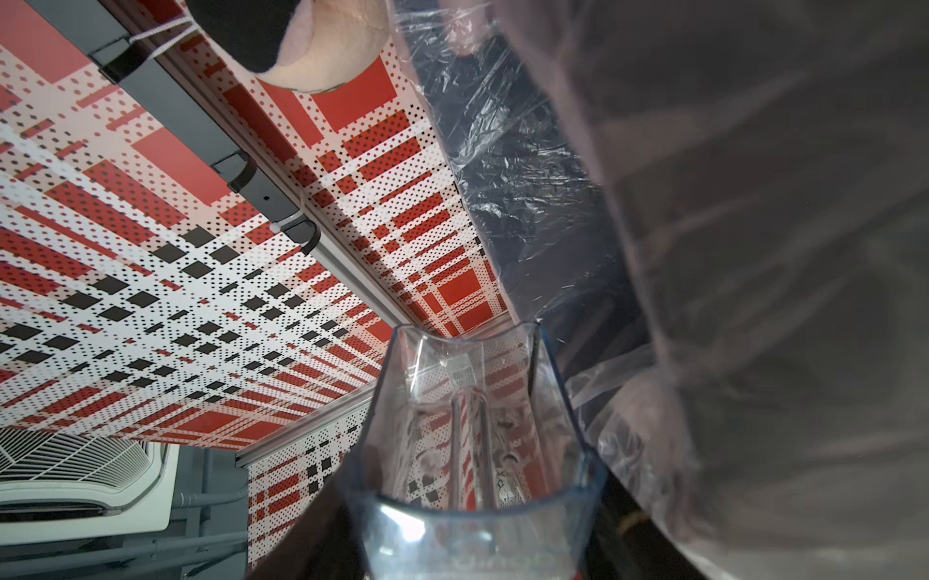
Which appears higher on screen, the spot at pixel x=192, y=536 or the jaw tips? the jaw tips
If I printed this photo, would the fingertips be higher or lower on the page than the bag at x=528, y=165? lower
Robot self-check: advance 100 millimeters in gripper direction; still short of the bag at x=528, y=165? yes
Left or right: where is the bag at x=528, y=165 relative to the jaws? right
